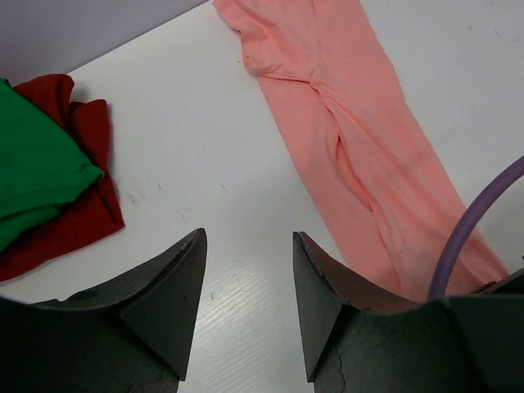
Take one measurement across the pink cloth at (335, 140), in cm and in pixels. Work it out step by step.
True size ≈ 16.9 cm
Endpoints: (294, 162), (405, 105)
Apparent size = √((405 - 294)² + (162 - 105)²) = 125 px
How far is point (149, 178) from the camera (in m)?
0.432
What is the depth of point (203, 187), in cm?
42.1
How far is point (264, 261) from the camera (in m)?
0.380
